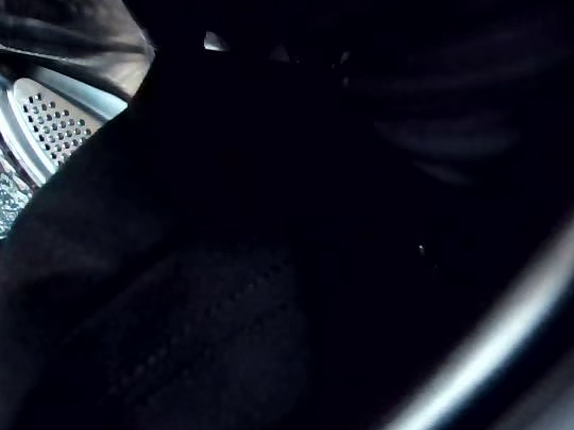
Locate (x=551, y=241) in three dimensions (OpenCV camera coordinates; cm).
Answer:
(3.6, 0.4, 4.1)

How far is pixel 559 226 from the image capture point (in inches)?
1.63

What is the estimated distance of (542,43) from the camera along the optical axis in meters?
0.05

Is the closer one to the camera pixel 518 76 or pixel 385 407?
pixel 385 407

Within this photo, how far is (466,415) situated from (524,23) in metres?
0.06

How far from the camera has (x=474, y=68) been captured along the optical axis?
0.07 meters

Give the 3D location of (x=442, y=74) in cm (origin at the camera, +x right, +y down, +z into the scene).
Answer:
(3.7, -3.3, 7.2)

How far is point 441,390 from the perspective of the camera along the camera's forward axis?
3.9cm

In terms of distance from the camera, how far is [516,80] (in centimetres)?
5.9

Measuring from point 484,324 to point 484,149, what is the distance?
45 mm

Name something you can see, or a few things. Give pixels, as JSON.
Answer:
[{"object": "dark clothes", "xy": [178, 316]}, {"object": "perforated drum", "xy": [52, 124]}]

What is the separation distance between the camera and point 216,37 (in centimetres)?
9.7

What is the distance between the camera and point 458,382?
39 millimetres

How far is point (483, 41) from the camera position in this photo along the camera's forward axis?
2.35 inches

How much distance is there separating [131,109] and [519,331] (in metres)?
0.08

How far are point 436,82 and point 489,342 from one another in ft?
0.20
